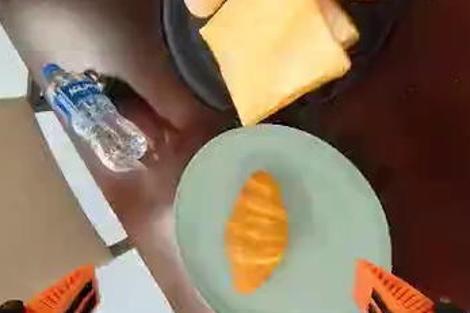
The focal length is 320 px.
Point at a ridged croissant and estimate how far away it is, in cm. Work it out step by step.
Location: (256, 229)
Edges: (256, 172), (256, 287)
Apparent size = 287 - 172 = 115 px
True size ≈ 13.1 cm
Distance = focal length × true size / apparent size = 320 × 13.1 / 115 = 36.5 cm
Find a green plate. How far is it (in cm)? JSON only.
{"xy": [301, 310], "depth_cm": 36.7}
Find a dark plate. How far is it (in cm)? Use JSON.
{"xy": [373, 16], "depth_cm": 27.8}
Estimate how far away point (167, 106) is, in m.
0.43
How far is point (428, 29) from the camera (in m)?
0.27
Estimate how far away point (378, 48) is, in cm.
27.9
